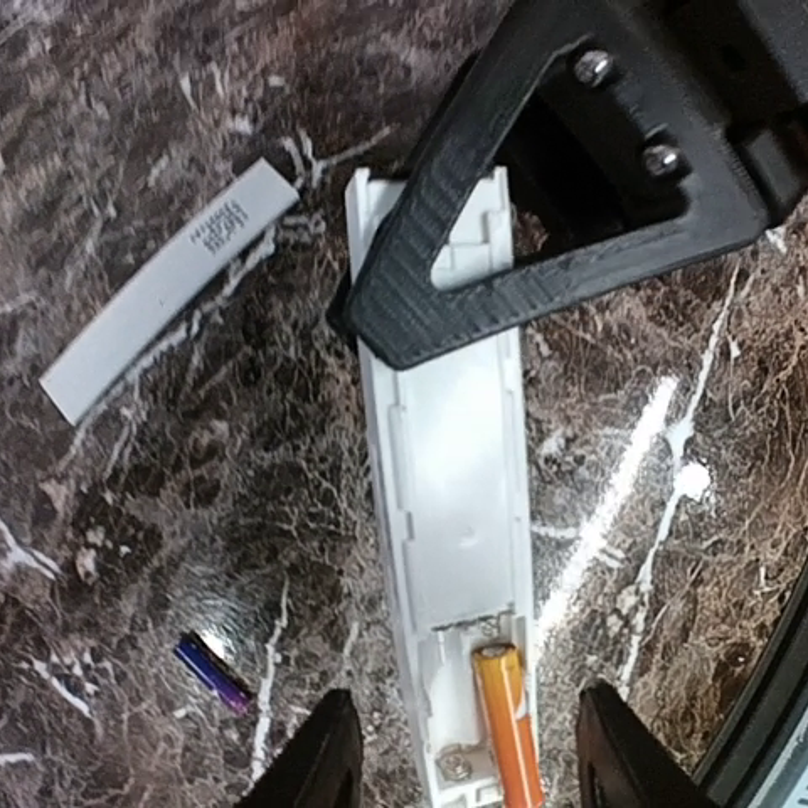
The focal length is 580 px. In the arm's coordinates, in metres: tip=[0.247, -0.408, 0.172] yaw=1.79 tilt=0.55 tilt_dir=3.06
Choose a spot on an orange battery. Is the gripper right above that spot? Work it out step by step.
Orange battery: at (499, 669)
Going straight down, the gripper lands at: (450, 666)
Offset right in the image: about 0.010 m
Offset up in the image: about -0.001 m
Image right, in the arm's axes = (cos(yaw), sin(yaw)) = (cos(1.79), sin(1.79)) = (-0.217, 0.976)
Image up, in the arm's axes = (-sin(yaw), cos(yaw)) = (-0.976, -0.217)
Move = offset right * image right + offset up * image up = 0.010 * (-0.217, 0.976) + (-0.001) * (-0.976, -0.217) = (-0.001, 0.010) m
Goal = tip + move = (0.247, -0.408) + (-0.001, 0.010) = (0.246, -0.398) m
Length of the move = sqrt((-0.001)^2 + 0.010^2) = 0.010 m
Lined up (within 0.02 m)? 0.010 < 0.02, so yes
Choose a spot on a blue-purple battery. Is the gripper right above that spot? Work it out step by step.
Blue-purple battery: at (207, 665)
Going straight down, the gripper lands at: (450, 666)
Offset right in the image: about -0.091 m
Offset up in the image: about -0.045 m
Image right, in the arm's axes = (cos(yaw), sin(yaw)) = (cos(1.79), sin(1.79)) = (-0.217, 0.976)
Image up, in the arm's axes = (-sin(yaw), cos(yaw)) = (-0.976, -0.217)
Move = offset right * image right + offset up * image up = -0.091 * (-0.217, 0.976) + (-0.045) * (-0.976, -0.217) = (0.064, -0.079) m
Goal = tip + move = (0.247, -0.408) + (0.064, -0.079) = (0.311, -0.487) m
Length of the move = sqrt(0.064^2 + (-0.079)^2) = 0.102 m
Lined up (within 0.02 m)? 0.102 >= 0.02, so no
